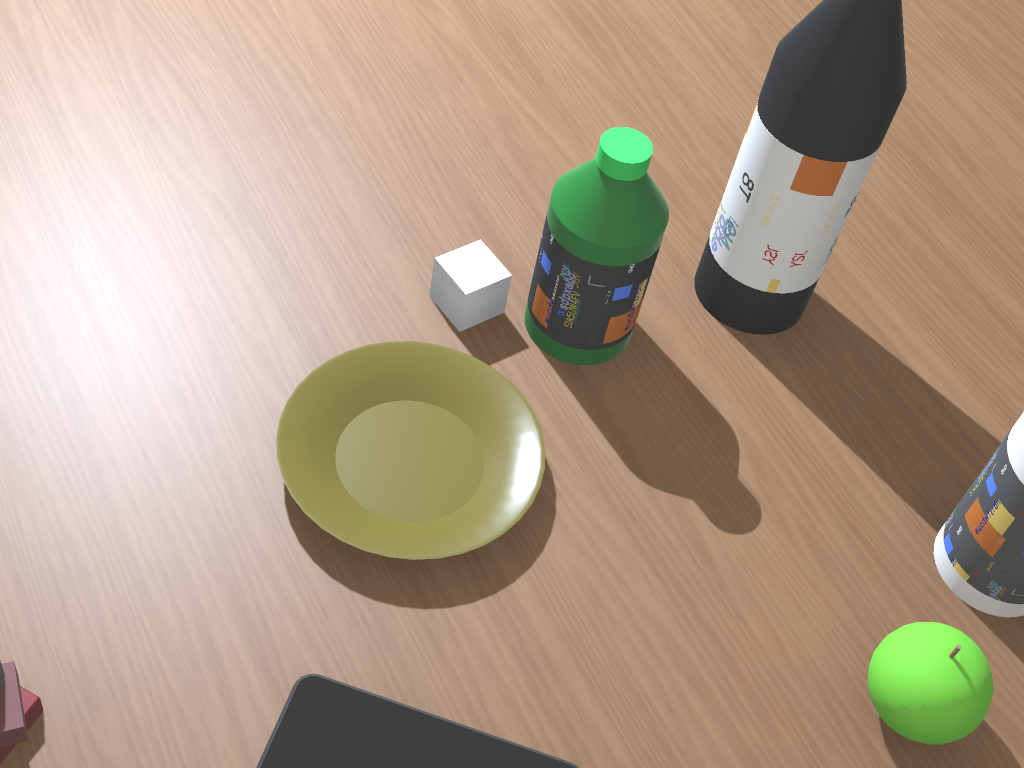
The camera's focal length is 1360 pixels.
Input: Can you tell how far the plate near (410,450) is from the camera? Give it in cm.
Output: That's 78.2 cm.
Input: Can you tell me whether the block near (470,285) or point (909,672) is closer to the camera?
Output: I'd say point (909,672).
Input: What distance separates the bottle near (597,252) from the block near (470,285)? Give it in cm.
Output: About 9.5 cm apart.
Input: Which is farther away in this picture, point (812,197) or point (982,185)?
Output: Point (982,185), I'd say.
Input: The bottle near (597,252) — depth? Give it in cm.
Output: I'd estimate 77.0 cm.
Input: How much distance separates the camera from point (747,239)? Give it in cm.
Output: It's about 83.1 cm away.
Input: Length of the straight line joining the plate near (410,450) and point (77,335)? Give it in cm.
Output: My estimate is 21.1 cm.
